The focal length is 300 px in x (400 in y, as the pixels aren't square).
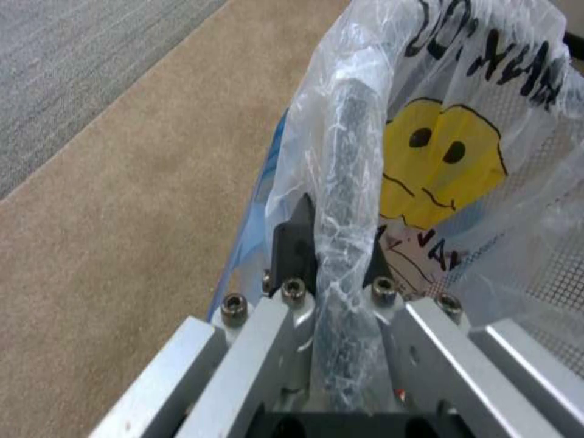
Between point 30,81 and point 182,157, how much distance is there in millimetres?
360

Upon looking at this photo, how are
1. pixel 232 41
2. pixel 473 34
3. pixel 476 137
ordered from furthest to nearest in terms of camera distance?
pixel 232 41, pixel 476 137, pixel 473 34

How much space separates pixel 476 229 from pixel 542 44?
9.8 centimetres

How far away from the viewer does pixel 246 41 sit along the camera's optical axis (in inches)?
31.05

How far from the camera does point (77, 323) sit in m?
0.394

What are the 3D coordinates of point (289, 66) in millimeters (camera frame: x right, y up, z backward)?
(-12, 296, -757)

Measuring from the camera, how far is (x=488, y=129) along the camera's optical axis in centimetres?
16.7

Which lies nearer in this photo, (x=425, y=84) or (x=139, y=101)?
(x=425, y=84)

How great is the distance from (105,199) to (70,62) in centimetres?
33.5

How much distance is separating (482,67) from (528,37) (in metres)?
0.022

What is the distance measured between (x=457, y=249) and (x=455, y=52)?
0.404 feet

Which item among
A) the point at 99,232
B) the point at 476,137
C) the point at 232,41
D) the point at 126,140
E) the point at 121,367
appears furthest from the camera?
the point at 232,41

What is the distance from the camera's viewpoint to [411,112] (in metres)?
0.167

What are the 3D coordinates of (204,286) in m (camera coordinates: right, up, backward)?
(-0.133, -0.073, -0.444)

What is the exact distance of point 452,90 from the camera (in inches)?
6.11

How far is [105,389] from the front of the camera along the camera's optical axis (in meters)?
0.362

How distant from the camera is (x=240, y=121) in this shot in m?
0.631

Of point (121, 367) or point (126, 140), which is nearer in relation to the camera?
point (121, 367)

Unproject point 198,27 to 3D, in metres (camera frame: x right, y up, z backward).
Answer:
(-0.258, 0.390, -0.792)

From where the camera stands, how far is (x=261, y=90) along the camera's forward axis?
27.27 inches

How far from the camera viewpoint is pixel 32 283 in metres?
0.411

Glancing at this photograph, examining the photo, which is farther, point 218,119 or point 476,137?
point 218,119

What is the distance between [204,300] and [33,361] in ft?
0.688
